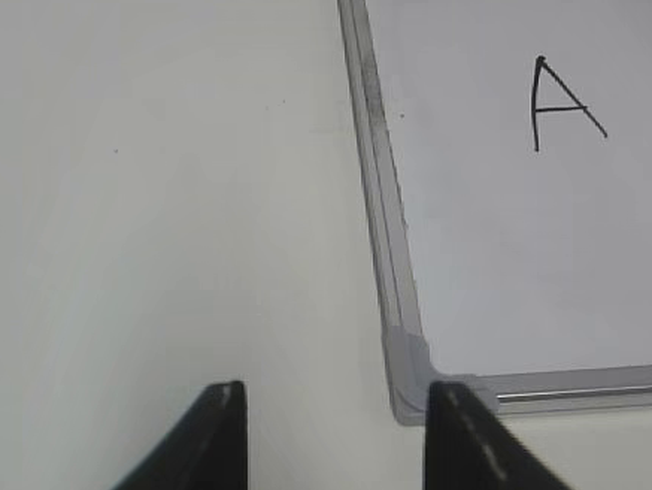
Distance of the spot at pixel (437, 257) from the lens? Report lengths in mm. 411 millimetres
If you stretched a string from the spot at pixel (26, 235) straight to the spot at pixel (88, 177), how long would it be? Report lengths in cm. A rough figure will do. 5 centimetres
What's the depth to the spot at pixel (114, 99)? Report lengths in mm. 504 millimetres
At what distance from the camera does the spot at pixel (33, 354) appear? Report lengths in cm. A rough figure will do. 39 centimetres
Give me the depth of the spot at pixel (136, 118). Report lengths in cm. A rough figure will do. 49 centimetres
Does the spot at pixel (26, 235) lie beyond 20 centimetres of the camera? yes
